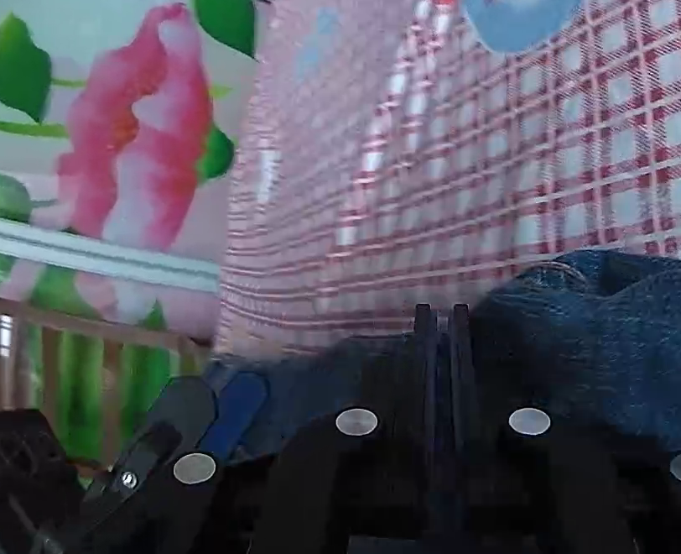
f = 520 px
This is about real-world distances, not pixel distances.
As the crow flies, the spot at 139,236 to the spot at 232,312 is 92.6 cm.
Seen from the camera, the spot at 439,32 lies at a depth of 17.3 cm.
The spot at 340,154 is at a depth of 23.8 cm.
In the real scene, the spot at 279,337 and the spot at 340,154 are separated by 10.8 cm, point to point.
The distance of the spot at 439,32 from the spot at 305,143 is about 12.7 cm.
